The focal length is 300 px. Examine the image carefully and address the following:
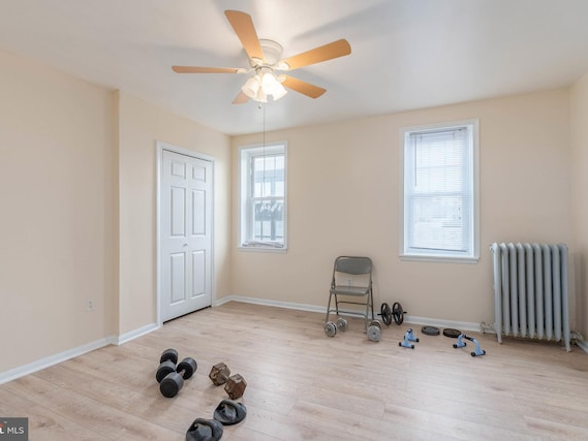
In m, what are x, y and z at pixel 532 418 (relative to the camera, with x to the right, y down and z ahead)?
(1.49, 1.24, 1.91)

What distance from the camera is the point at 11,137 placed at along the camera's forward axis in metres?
2.35

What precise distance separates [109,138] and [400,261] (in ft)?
11.7

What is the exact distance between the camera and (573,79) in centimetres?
291

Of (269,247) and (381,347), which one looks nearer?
(381,347)

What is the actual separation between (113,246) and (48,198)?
0.74m

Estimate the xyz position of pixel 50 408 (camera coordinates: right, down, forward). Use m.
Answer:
(-1.63, 1.26, 1.97)

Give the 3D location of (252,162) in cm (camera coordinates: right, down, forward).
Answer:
(-67, -93, 480)

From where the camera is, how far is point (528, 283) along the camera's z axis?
2.99 metres

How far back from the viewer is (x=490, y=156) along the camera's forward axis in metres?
3.37

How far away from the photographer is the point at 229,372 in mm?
2311

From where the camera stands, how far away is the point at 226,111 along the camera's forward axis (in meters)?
3.63

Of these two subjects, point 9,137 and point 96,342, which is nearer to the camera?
point 9,137

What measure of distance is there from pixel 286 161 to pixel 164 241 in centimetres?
198

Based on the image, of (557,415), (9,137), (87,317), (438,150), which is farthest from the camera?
(438,150)

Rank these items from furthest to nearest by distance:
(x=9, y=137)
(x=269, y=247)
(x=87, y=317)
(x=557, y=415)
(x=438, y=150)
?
(x=269, y=247) > (x=438, y=150) > (x=87, y=317) > (x=9, y=137) > (x=557, y=415)

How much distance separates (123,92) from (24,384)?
2741 millimetres

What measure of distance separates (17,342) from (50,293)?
0.41 m

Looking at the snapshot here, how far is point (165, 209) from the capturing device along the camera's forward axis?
12.0 feet

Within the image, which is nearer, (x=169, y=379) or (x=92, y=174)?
(x=169, y=379)

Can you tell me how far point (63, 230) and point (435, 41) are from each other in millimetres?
3491

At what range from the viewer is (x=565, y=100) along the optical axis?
3.12 m

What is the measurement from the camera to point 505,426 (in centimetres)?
185
